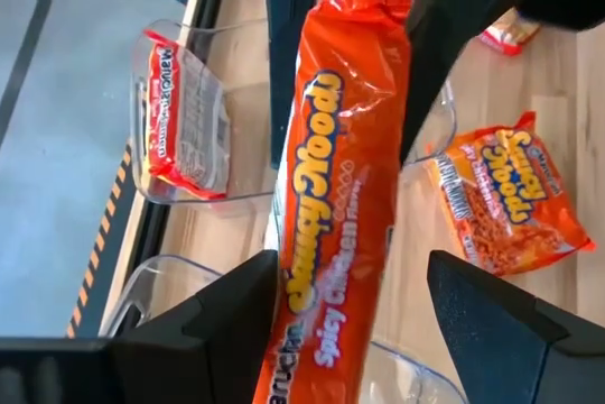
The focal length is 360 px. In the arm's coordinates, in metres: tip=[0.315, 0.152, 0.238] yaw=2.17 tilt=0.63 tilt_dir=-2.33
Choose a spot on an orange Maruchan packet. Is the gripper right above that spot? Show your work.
Orange Maruchan packet: at (515, 225)
Going straight down, the gripper lands at: (358, 268)
Offset right in the image ≈ 0.123 m
Offset up in the image ≈ 0.056 m
Image right, in the arm's axes = (cos(yaw), sin(yaw)) = (cos(2.17), sin(2.17)) = (-0.564, 0.826)
Image up, in the arm's axes = (-sin(yaw), cos(yaw)) = (-0.826, -0.564)
Move = offset right · image right + offset up · image up = 0.123 · (-0.564, 0.826) + 0.056 · (-0.826, -0.564) = (-0.116, 0.070) m
New position = tip + move = (0.315, 0.152) + (-0.116, 0.070) = (0.199, 0.222) m
Length of the move = √((-0.116)² + 0.070²) = 0.135 m
Lined up (within 0.02 m)? 0.135 ≥ 0.02, so no
